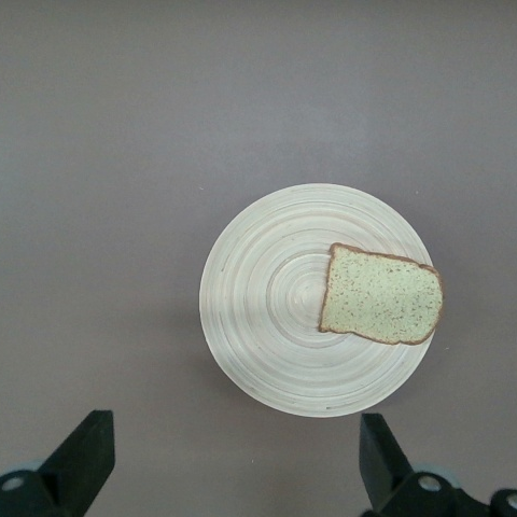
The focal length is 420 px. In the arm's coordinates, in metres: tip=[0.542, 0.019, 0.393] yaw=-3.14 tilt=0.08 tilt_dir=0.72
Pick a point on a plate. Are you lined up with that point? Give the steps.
Plate: at (263, 285)
Spot straight below the gripper: (274, 270)
Offset right in the picture ≈ -0.015 m
Offset up in the picture ≈ -0.021 m
Picture right, in the arm's axes = (cos(yaw), sin(yaw)) = (cos(-3.14), sin(-3.14)) = (-1.000, -0.002)
Picture up, in the arm's axes = (-sin(yaw), cos(yaw)) = (0.002, -1.000)
Move = offset right * picture right + offset up * picture up = -0.015 * (-1.000, -0.002) + (-0.021) * (0.002, -1.000) = (0.015, 0.021) m
Target = tip + move = (0.542, 0.019) + (0.015, 0.021) = (0.557, 0.040) m
Length of the move = sqrt(0.015^2 + 0.021^2) = 0.026 m
Lined up (within 0.02 m)? 0.026 >= 0.02, so no
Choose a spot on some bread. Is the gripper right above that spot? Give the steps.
Bread: at (385, 298)
Spot straight below the gripper: (274, 270)
Offset right in the picture ≈ 0.136 m
Offset up in the picture ≈ -0.032 m
Picture right, in the arm's axes = (cos(yaw), sin(yaw)) = (cos(-3.14), sin(-3.14)) = (-1.000, -0.002)
Picture up, in the arm's axes = (-sin(yaw), cos(yaw)) = (0.002, -1.000)
Move = offset right * picture right + offset up * picture up = 0.136 * (-1.000, -0.002) + (-0.032) * (0.002, -1.000) = (-0.136, 0.032) m
Target = tip + move = (0.542, 0.019) + (-0.136, 0.032) = (0.406, 0.051) m
Length of the move = sqrt((-0.136)^2 + 0.032^2) = 0.140 m
Lined up (within 0.02 m)? 0.140 >= 0.02, so no
